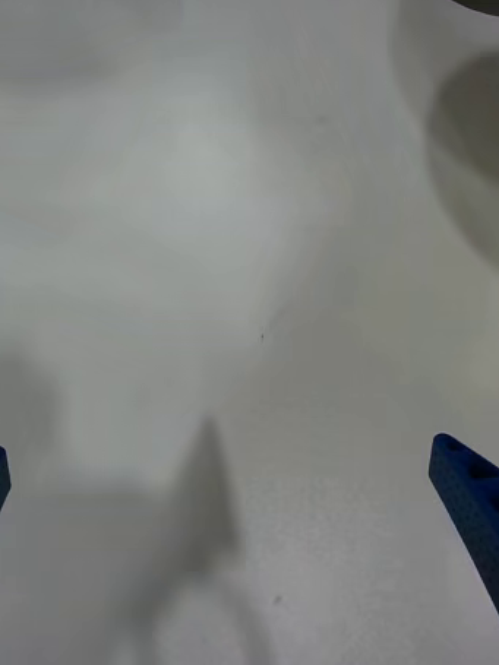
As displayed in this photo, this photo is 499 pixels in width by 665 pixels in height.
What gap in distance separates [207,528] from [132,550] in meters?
0.04

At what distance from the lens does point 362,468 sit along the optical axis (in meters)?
0.34

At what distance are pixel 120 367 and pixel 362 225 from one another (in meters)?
0.18

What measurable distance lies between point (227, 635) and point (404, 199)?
11.42 inches

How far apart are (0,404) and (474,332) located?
0.955 ft

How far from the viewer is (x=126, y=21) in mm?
409

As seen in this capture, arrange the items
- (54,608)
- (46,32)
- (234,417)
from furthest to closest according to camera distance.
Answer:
(46,32) → (234,417) → (54,608)

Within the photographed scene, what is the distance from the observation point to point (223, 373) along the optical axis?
1.105ft

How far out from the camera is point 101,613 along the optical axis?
0.939 ft

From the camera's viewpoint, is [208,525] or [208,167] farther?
[208,167]

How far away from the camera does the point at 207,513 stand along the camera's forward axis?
31.3 cm

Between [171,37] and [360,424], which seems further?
[171,37]

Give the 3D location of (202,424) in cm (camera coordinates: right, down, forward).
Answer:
(-2.6, 5.1, 32.5)

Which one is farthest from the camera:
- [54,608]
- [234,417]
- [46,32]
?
[46,32]

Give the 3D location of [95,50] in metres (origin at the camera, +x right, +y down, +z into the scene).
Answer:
(-0.111, -0.204, 0.396)

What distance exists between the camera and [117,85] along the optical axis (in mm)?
389

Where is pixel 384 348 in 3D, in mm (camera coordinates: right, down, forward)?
(82, 9, 361)

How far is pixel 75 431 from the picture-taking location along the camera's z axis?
0.31 m

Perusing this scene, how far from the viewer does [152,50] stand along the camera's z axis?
1.328 ft

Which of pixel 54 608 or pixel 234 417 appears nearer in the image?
pixel 54 608

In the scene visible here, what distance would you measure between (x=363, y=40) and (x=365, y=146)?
4.12 inches

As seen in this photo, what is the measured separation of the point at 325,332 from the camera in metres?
0.36

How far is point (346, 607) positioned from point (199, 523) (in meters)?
0.09
